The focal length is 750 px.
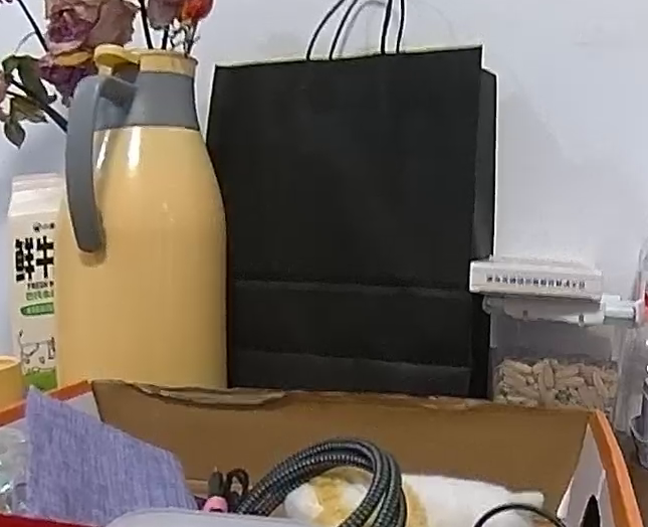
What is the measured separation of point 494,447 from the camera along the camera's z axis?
40.6 cm

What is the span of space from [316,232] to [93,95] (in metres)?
0.229

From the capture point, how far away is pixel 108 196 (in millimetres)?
528

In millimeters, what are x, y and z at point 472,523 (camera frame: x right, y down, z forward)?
(63, 110, 300)

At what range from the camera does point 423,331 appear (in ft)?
1.948

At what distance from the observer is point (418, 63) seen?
1.968ft

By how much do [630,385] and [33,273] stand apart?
21.27 inches

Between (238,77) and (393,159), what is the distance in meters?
0.171

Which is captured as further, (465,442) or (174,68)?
(174,68)

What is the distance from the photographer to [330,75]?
0.639 m

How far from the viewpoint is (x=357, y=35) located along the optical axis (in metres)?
0.734

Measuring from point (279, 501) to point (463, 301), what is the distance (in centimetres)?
31.1

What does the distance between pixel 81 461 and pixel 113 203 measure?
23.3 centimetres

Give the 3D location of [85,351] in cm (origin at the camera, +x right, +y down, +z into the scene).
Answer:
(-17.7, 5.7, 53.5)

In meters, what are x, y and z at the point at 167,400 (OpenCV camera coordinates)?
(-0.100, 0.083, 0.464)

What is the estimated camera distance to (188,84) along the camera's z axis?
582mm

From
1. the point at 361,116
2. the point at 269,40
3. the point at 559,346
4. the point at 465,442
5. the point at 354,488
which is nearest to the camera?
the point at 354,488

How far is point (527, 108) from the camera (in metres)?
0.680

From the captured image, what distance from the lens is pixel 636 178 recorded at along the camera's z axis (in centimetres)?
64.6

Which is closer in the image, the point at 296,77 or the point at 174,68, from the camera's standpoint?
the point at 174,68

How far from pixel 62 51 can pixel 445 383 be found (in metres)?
0.432

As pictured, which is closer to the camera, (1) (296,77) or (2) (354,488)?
(2) (354,488)

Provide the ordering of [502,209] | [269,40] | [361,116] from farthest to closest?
[269,40] → [502,209] → [361,116]
